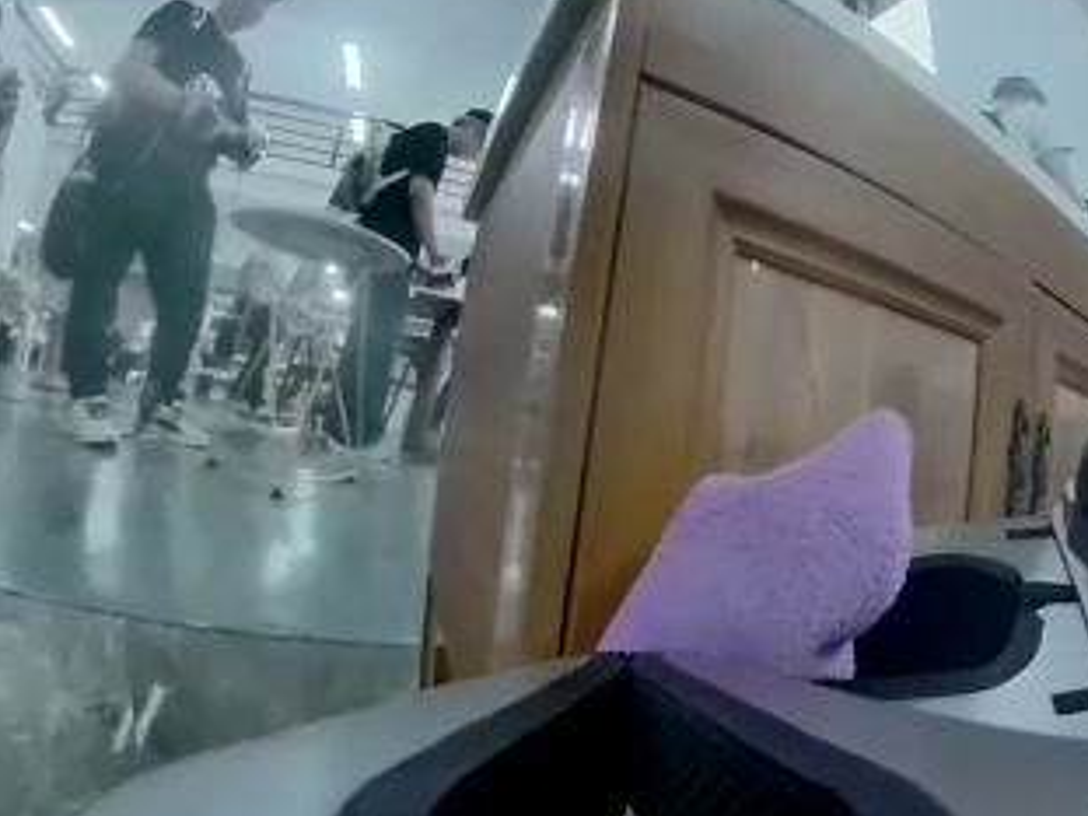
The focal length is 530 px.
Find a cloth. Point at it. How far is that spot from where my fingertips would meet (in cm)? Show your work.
Where the fingertips would meet: pixel (649, 637), depth ≈ 11.0 cm
Cloth: pixel (771, 569), depth ≈ 11.1 cm
Forward = object depth − fingertip depth = 11.1 − 11.0 = 0.1 cm
Right of the fingertips ≈ 2.7 cm
Down from the fingertips ≈ -1.5 cm
Total distance = √(forward² + right² + down²) = √(0.1² + 2.7² + (-1.5)²) = 3.1 cm
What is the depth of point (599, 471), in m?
0.163
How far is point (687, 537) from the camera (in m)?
0.122
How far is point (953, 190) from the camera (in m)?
0.241
